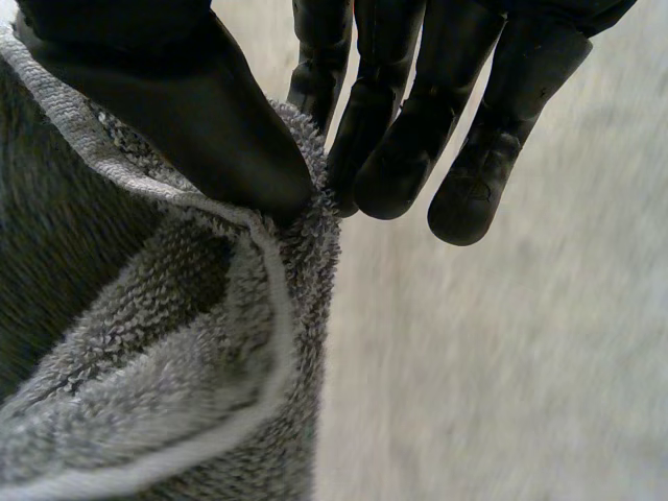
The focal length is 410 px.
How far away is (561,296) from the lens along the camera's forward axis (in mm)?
528

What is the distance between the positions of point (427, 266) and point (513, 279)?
0.117 metres

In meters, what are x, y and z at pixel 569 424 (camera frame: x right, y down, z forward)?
(0.299, 0.222, 0.510)

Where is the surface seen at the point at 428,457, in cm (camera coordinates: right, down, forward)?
(13.9, 29.9, 57.9)

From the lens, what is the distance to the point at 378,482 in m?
0.607

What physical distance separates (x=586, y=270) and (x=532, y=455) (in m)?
0.247

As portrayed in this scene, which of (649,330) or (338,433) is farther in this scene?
(338,433)

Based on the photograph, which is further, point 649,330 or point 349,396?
point 349,396

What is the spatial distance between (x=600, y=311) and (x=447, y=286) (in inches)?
7.46

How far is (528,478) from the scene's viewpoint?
1.718ft

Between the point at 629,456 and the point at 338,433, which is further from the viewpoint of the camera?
the point at 338,433

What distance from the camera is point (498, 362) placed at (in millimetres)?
552

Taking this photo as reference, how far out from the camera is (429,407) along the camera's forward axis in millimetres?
586

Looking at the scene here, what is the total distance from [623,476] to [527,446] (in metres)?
0.103

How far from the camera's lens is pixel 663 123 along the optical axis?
0.496 metres

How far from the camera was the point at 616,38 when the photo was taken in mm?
524

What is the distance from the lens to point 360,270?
65.1 cm

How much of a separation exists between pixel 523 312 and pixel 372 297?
21.4 centimetres

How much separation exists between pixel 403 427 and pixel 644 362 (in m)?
0.317

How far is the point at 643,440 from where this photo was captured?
47.7 centimetres

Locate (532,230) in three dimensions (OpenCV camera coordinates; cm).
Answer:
(27.1, -2.3, 54.9)
